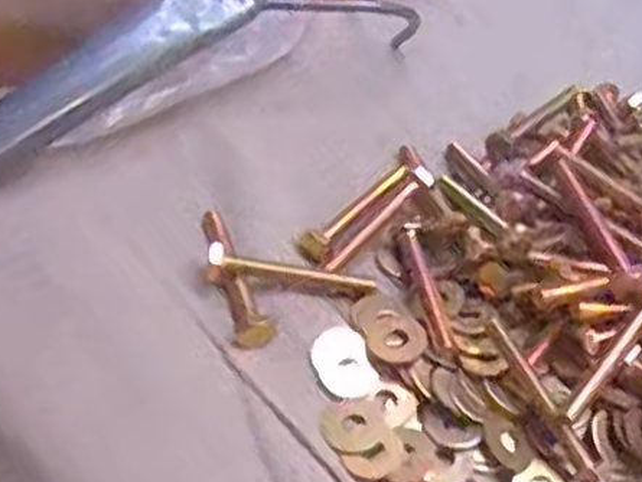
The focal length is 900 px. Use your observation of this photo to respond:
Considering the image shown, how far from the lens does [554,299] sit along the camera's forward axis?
314 millimetres

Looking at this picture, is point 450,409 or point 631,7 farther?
point 631,7

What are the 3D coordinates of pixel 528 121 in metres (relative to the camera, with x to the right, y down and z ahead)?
(0.097, -0.055, 0.416)

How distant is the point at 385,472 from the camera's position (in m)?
0.300

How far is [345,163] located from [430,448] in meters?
0.150

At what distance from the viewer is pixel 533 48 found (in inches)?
19.42

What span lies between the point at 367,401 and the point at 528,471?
61 mm

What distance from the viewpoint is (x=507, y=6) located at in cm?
50.0

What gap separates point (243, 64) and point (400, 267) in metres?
0.124

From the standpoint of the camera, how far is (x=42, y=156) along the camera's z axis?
355 millimetres

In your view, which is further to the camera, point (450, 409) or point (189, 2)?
point (189, 2)

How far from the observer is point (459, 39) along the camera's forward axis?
478 millimetres

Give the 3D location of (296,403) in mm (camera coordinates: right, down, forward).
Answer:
(-9, 57, 317)

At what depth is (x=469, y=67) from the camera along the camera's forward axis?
47.3cm

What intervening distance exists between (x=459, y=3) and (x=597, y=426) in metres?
0.265

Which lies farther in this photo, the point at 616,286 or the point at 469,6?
the point at 469,6

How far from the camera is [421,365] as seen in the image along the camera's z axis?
1.053 feet

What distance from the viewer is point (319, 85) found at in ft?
1.409

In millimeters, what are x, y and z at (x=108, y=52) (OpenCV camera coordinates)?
(-83, -74, 358)

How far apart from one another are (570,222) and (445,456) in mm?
105

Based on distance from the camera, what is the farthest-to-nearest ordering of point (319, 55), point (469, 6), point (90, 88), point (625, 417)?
point (469, 6) > point (319, 55) > point (90, 88) > point (625, 417)

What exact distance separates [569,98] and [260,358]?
20.7 centimetres

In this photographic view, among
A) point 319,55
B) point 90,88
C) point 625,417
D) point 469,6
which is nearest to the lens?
point 625,417
